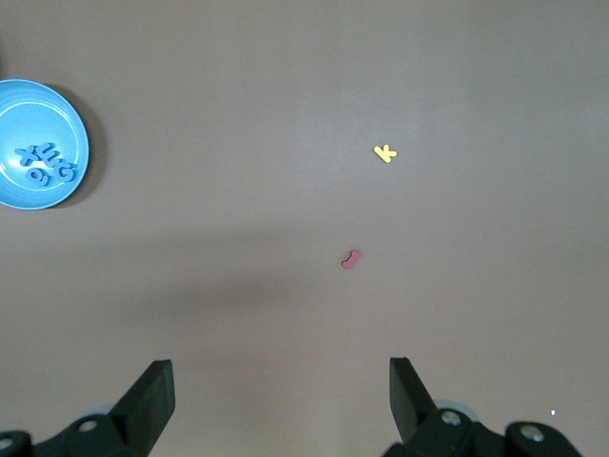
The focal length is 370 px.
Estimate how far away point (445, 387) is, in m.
0.657
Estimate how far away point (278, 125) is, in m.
0.592
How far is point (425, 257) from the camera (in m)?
0.624
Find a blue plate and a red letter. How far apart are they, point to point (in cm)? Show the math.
Blue plate: pixel (38, 106), depth ≈ 57.6 cm
Red letter: pixel (352, 260), depth ≈ 61.7 cm
Difference across the image ≈ 55.7 cm
Depth difference = 61.7 - 57.6 = 4.1 cm
Straight-line distance = √(difference across the image² + depth difference²) = √(55.7² + 4.1²) = 55.9 cm
